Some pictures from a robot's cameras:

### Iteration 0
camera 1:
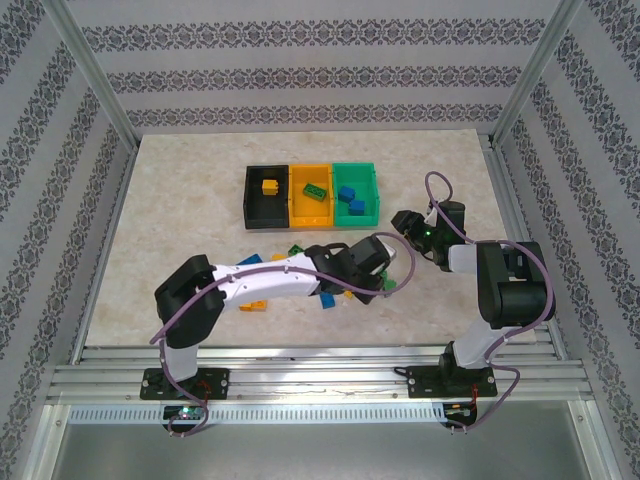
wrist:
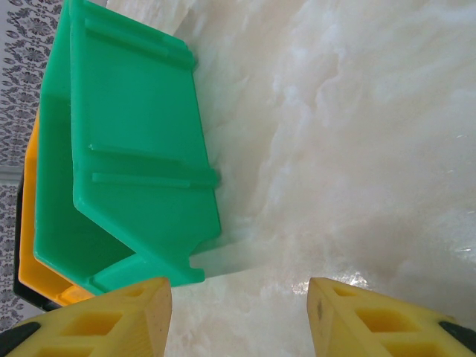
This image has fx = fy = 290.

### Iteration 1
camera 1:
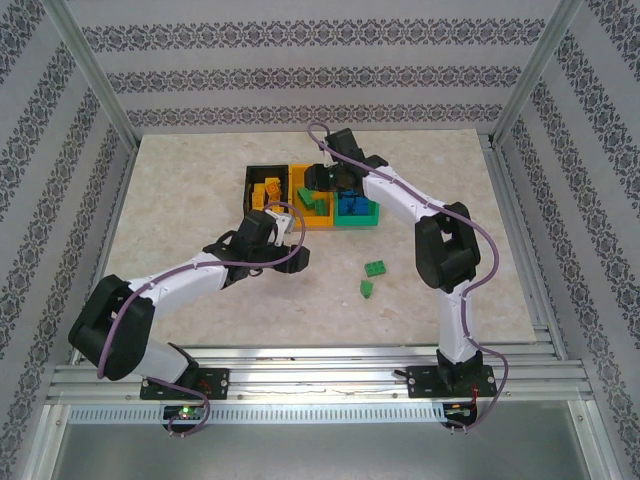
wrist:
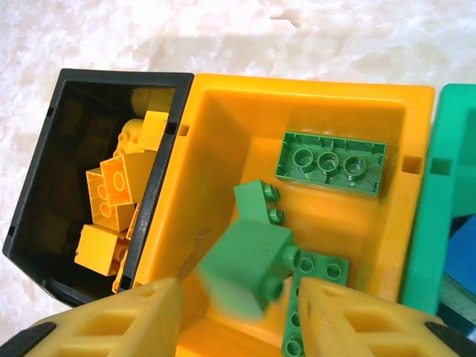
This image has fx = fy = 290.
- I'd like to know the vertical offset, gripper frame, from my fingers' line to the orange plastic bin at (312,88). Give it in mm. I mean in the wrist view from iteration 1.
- up 52 millimetres
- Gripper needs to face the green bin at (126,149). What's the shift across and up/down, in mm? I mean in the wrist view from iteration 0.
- left 53 millimetres, then up 26 millimetres
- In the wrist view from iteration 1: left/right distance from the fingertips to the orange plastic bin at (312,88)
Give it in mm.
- right 35 millimetres
